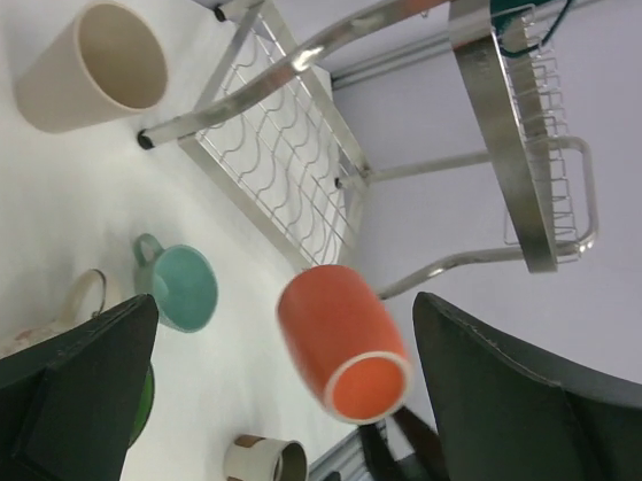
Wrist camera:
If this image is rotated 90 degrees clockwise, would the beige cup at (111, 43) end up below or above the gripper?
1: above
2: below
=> 1
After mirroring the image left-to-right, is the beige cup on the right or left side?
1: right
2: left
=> 1
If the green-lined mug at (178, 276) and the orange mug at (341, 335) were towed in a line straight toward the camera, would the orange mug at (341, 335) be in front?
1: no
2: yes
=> 2
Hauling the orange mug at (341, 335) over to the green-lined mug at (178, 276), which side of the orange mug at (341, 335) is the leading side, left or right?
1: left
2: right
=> 1
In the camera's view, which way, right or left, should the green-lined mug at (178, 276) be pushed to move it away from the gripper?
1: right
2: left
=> 2
